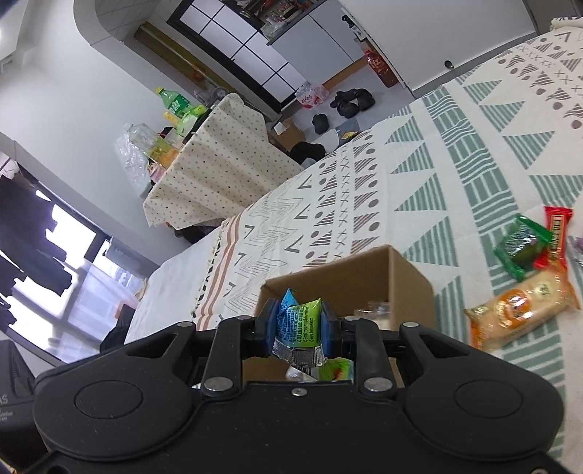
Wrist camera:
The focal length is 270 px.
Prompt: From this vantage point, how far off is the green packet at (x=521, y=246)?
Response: Roughly 0.164m

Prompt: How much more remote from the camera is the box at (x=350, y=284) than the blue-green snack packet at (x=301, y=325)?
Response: Roughly 0.113m

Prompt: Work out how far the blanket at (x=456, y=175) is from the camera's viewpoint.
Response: Roughly 0.293m

